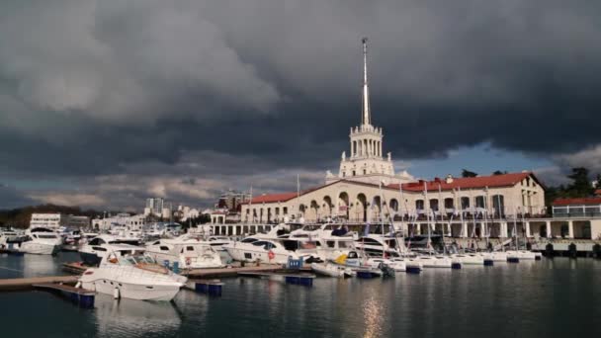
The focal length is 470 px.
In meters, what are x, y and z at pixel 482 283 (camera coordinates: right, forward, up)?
(14.25, 36.97, -8.92)

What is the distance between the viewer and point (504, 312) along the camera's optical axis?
2530cm

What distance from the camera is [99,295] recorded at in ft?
90.2

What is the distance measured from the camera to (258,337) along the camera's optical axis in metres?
20.0

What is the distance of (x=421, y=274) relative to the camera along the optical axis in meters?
42.5

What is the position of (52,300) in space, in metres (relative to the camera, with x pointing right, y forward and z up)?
(-14.04, 26.83, -7.48)

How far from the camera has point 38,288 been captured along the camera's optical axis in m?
29.2

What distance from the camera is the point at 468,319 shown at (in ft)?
77.6

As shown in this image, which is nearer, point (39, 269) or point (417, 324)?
point (417, 324)

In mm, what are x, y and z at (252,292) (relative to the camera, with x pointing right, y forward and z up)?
(-3197, 31562, -8207)

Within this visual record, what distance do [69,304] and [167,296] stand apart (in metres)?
5.32

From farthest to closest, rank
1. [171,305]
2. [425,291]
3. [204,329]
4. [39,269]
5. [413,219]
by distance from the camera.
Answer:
[413,219]
[39,269]
[425,291]
[171,305]
[204,329]

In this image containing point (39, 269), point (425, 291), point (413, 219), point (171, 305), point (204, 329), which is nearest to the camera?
point (204, 329)

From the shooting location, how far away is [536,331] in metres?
21.3

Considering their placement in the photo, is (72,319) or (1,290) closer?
(72,319)

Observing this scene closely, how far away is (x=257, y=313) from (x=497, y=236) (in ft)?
194

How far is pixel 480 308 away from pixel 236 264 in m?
26.4

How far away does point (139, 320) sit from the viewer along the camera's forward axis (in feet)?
74.3

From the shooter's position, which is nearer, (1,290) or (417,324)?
(417,324)

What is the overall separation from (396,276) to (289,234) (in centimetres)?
1400

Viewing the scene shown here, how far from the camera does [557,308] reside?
86.8ft

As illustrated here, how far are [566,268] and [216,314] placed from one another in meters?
39.3

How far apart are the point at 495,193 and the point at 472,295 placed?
53.4 m
